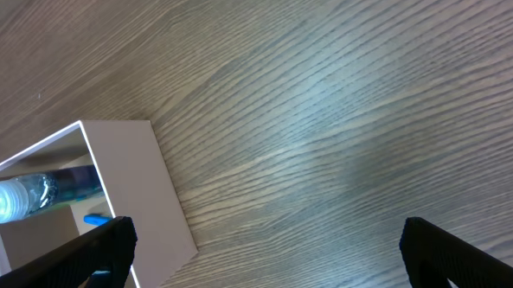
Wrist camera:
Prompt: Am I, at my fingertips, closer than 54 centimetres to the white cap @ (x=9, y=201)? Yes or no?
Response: Yes.

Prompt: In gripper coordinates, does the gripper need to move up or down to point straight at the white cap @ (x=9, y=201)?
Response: Down.

